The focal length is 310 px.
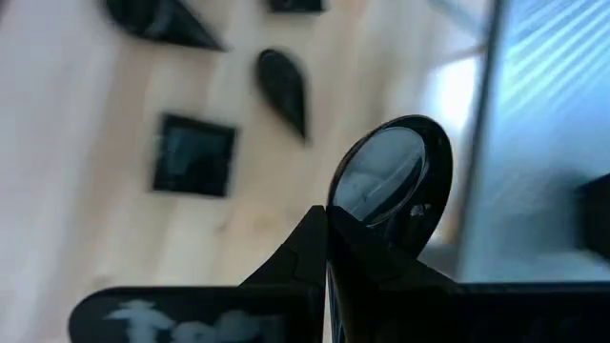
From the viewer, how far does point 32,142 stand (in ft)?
0.686

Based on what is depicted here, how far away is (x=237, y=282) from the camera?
27.6cm

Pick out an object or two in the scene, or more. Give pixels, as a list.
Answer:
- round plate [391, 181]

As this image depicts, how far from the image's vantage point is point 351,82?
32.9 cm

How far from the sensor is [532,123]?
0.212 m

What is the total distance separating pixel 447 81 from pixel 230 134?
0.960 ft

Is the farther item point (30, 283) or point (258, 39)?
point (258, 39)

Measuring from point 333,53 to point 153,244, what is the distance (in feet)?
0.800

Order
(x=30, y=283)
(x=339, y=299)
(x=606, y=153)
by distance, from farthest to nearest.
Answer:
(x=606, y=153) → (x=30, y=283) → (x=339, y=299)

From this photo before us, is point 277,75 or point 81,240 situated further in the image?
point 277,75

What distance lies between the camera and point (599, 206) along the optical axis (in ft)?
0.803

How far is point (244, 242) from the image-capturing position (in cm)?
27.8

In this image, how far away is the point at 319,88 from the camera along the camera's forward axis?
312mm

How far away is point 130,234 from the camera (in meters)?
0.236

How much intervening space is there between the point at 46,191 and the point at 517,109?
325 millimetres

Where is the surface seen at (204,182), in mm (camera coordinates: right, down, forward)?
(-81, 9, 253)

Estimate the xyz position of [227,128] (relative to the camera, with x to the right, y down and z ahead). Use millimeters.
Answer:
(-64, -36, 261)

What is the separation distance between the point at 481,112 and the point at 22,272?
0.321m
